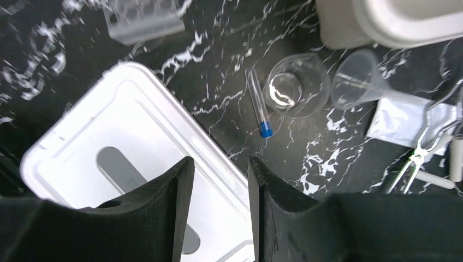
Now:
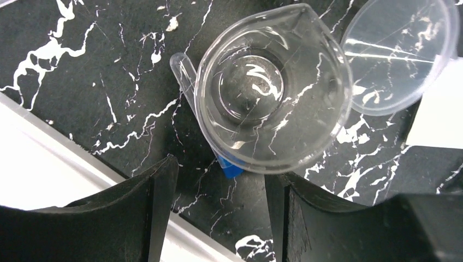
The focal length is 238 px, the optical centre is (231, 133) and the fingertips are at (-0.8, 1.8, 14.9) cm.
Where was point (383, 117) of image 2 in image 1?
[355, 118]
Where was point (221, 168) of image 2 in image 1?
[260, 132]
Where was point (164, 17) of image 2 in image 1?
[245, 48]
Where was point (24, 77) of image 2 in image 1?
[168, 68]
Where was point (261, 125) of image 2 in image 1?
[286, 112]
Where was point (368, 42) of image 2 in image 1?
[349, 76]
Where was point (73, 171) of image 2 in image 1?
[183, 121]
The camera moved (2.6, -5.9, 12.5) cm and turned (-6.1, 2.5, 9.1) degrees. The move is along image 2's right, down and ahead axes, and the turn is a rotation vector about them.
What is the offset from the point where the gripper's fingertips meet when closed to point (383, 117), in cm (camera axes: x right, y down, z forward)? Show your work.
Match in image 1: (355, 118)
Lens distortion: small
Without the rotation = (355, 118) rotated by (6.1, -2.5, -9.1) degrees = (338, 74)
Disparity in x = 338 - 383 = -45 px
Pixels from centre = 338 - 231 = 107 px
Depth = (focal length × move right - pixels from centre × move ahead) / disparity = (238 × 2.6 - 107 × 12.5) / (-45) = (618.8 - 1337.5) / (-45) = -718.7 / (-45) = 16.0 cm
Right of the camera = (x - centre x) × depth / focal length = (383 - 231) × 16.0 / 238 = 10.2 cm
Down from the camera = (y - centre y) × depth / focal length = (117 - 133) × 16.0 / 238 = -1.1 cm
Offset = (right, down, depth) - fingertips = (10.2, -1.1, 16.0) - (-0.8, 1.8, 14.9) = (11.0, -2.9, 1.1) cm
Between the fingers? no
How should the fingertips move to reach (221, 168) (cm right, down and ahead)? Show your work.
Match in image 1: (260, 132)
Lens distortion: small
Without the rotation = (260, 132) rotated by (6.1, -2.5, -9.1) degrees = (247, 103)
Disparity in y = 103 - 168 = -65 px
Pixels from centre = 103 - 133 = -30 px
Depth = (focal length × move down - pixels from centre × move ahead) / disparity = (238 × (-5.9) - (-30) × 12.5) / (-65) = (-1404.2 - (-375)) / (-65) = -1029.2 / (-65) = 15.8 cm
Right of the camera = (x - centre x) × depth / focal length = (221 - 231) × 15.8 / 238 = -0.7 cm
Down from the camera = (y - centre y) × depth / focal length = (168 - 133) × 15.8 / 238 = 2.3 cm
Offset = (right, down, depth) - fingertips = (-0.7, 2.3, 15.8) - (-0.8, 1.8, 14.9) = (0.1, 0.5, 0.9) cm
Between the fingers? yes
